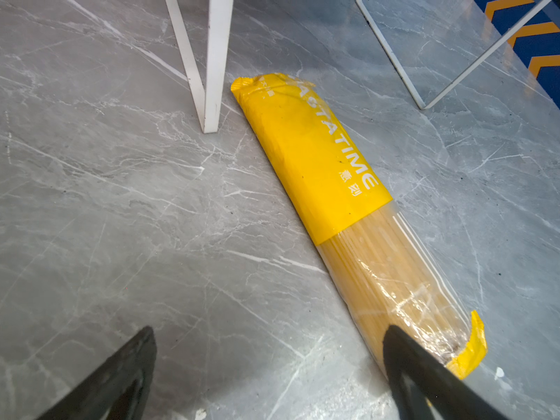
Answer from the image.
Of the surface at column 229, row 291 and the surface at column 549, row 394, the more remote from the camera is the surface at column 549, row 394.
The depth of the surface at column 427, row 48 is 15.2 inches.
From the viewpoint of this photo, the surface at column 516, row 104 is 16.2 inches away.
The camera sees the surface at column 240, row 136 at a depth of 8.4 inches.
When the surface at column 174, row 317 and the surface at column 361, row 163 are compared by distance to the camera, the closer is the surface at column 174, row 317.
The surface at column 361, row 163 and the surface at column 229, row 291 are 5.6 inches apart.
